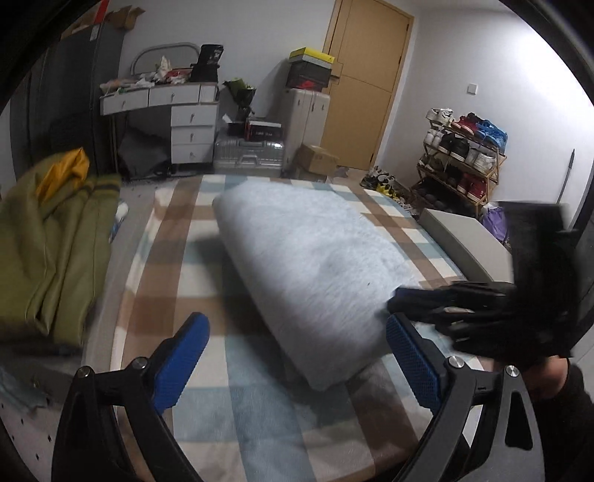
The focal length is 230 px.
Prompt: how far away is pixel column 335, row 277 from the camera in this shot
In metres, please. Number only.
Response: 0.16

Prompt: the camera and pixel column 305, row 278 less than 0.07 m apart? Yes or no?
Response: No.

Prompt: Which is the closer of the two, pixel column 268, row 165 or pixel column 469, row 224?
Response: pixel column 469, row 224

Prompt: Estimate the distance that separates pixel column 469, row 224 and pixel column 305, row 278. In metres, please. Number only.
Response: 0.71

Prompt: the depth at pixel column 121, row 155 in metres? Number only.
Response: 1.21

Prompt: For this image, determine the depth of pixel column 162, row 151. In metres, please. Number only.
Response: 1.35

